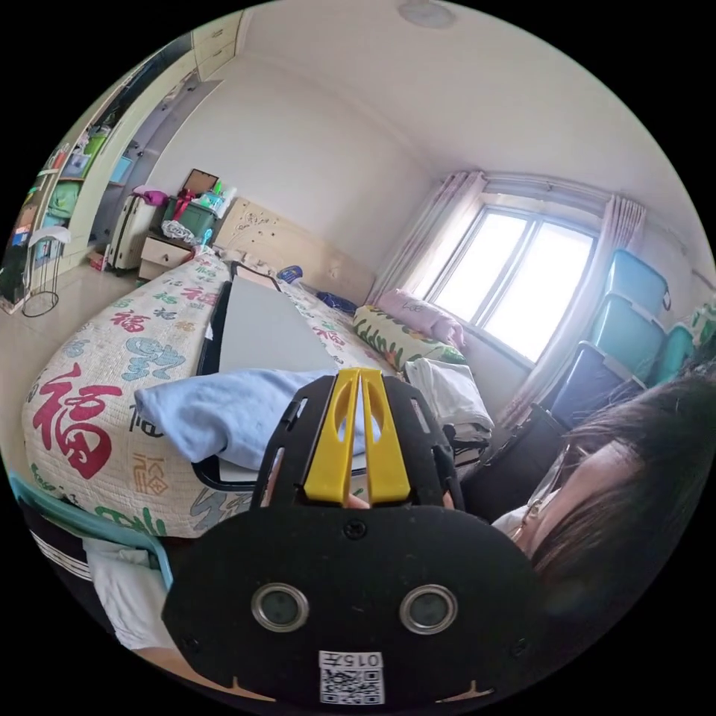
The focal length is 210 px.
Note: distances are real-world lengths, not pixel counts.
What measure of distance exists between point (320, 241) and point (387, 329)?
1492mm

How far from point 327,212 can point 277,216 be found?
57.6 cm

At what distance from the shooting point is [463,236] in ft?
6.565

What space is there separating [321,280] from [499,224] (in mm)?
2224

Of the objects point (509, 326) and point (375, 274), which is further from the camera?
point (375, 274)

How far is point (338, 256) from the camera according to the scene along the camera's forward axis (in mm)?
2338

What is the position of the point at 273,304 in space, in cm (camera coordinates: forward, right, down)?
(115.2, -52.4, -36.1)

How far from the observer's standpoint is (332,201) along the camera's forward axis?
1955 millimetres

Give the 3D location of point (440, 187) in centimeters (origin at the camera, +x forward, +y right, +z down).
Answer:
(198.4, 100.0, -226.0)

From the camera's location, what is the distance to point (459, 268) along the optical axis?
82.72 inches

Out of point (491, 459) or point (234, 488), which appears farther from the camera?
point (491, 459)

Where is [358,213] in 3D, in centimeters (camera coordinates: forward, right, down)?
(213.8, -4.1, -182.0)

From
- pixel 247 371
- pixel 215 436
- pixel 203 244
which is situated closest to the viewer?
pixel 215 436

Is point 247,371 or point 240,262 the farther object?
point 240,262

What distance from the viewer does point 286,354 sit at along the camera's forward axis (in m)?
0.698

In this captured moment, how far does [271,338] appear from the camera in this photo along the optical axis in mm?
742

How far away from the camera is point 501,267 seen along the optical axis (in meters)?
1.703

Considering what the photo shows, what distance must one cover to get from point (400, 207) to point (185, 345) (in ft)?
9.374

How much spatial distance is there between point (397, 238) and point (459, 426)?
102.99 inches

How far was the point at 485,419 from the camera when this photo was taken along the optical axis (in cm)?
69.2

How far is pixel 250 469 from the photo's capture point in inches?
11.89

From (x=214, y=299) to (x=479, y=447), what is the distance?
1.306m

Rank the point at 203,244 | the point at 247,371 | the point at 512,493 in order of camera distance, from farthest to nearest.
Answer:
the point at 203,244 > the point at 512,493 > the point at 247,371
